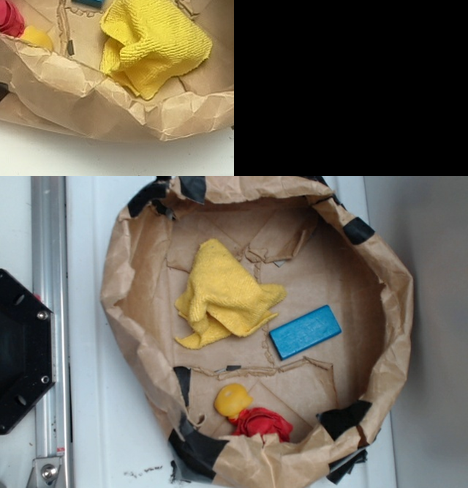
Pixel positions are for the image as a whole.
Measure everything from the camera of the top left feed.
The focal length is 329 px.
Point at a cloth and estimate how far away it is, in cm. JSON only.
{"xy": [153, 39], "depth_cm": 24.2}
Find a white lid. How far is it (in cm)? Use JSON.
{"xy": [110, 171], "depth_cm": 30.1}
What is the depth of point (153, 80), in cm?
27.6
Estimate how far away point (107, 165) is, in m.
0.302
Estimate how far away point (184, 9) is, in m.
0.305
